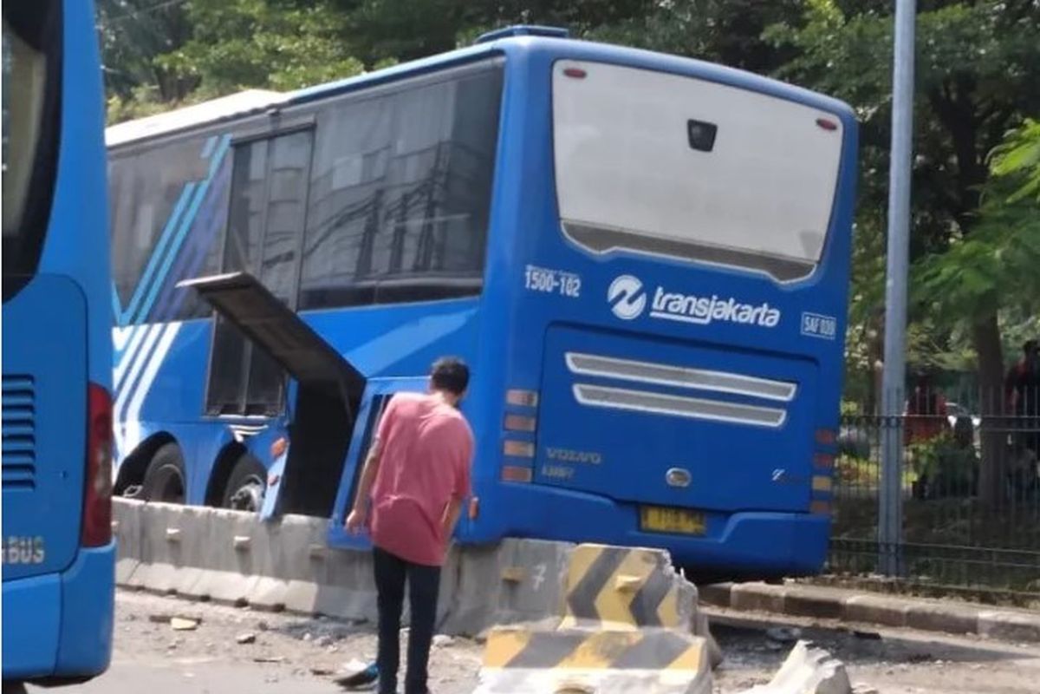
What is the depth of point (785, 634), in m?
13.930
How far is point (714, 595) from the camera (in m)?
17.031
